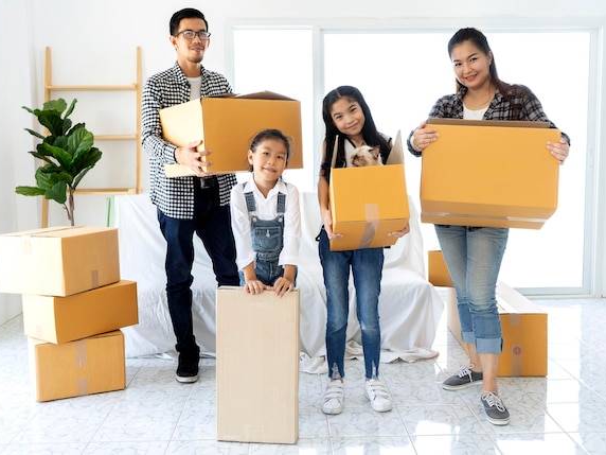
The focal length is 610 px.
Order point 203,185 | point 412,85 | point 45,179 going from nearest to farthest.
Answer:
point 203,185 < point 45,179 < point 412,85

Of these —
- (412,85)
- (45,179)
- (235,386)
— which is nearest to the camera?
(235,386)

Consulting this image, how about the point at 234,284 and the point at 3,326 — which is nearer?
the point at 234,284

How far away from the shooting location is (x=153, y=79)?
242 cm

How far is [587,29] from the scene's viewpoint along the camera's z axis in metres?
3.96

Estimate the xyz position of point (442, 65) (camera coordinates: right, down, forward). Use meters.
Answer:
(0.91, -1.06, 4.02)

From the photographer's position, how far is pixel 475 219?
2.04 metres

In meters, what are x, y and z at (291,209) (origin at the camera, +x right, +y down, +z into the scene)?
(-0.04, -0.06, 2.10)

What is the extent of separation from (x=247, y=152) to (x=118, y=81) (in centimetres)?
212

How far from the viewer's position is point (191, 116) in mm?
2105

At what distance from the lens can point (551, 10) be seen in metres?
3.91

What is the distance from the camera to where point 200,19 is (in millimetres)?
2355

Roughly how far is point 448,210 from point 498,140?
0.27 m

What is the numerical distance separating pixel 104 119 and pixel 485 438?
300 centimetres

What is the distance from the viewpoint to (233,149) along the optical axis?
2091 mm

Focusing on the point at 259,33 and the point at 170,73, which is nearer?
the point at 170,73

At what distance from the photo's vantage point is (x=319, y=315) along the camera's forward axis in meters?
2.85

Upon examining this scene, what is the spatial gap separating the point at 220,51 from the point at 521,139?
2430 mm

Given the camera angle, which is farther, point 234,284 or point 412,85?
point 412,85

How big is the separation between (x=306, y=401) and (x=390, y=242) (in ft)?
2.36

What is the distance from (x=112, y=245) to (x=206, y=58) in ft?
5.73

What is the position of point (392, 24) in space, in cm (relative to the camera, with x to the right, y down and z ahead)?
(57, -128, 389)

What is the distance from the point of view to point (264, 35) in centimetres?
395
